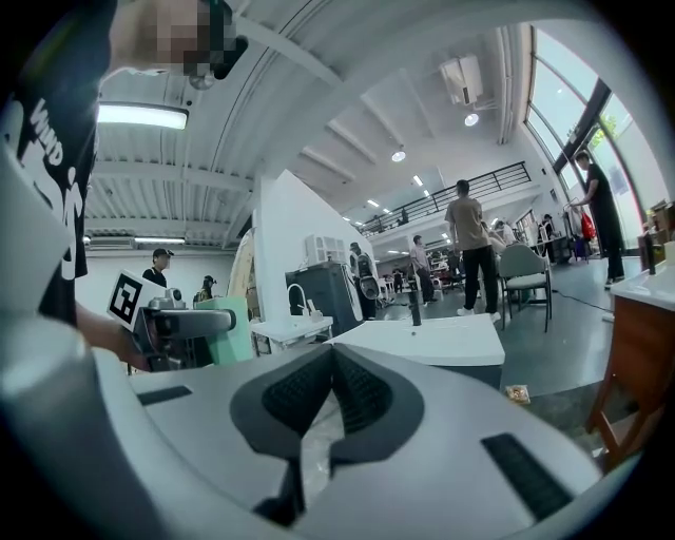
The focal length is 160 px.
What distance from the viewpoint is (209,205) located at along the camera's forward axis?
2380 millimetres

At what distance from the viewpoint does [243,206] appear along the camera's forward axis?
237.4 cm

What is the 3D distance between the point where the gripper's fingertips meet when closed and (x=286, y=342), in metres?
0.964

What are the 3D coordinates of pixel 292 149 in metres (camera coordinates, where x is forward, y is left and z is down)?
(1.535, 0.514, -1.348)

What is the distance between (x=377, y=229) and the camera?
670.7 cm

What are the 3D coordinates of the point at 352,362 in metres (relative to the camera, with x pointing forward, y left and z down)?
(0.083, -0.009, 0.055)

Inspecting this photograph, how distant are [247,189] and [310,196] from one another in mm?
1833

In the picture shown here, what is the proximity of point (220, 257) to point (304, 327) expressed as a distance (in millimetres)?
4341

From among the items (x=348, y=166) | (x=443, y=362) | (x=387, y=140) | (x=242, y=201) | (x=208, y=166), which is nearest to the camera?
(x=443, y=362)

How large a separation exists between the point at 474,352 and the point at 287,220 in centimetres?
323.6

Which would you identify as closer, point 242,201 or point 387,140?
point 242,201

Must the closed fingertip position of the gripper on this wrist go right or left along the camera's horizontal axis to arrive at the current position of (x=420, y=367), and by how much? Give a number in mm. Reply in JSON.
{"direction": "right", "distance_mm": 50}

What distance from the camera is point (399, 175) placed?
603.2cm

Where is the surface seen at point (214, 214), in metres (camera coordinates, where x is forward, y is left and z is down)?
(2.718, 2.543, -1.089)

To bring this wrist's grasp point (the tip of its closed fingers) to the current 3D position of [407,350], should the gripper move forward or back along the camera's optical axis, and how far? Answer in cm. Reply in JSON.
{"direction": "forward", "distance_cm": 37.9}

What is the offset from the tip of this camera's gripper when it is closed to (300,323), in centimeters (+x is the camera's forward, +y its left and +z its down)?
(115.2, 30.6, 41.2)

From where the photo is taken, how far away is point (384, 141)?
485.3cm

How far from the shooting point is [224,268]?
4.006m

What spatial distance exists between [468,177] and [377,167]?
12.360 ft

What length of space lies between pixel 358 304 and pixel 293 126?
219.5cm

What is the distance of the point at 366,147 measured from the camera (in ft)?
16.698

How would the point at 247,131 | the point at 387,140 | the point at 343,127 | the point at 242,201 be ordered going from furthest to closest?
the point at 387,140, the point at 343,127, the point at 242,201, the point at 247,131

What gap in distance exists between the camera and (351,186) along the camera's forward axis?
7.007 meters

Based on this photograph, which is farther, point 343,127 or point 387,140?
point 387,140

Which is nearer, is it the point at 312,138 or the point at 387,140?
the point at 312,138

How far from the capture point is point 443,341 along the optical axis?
47.7 cm

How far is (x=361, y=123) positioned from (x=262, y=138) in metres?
4.358
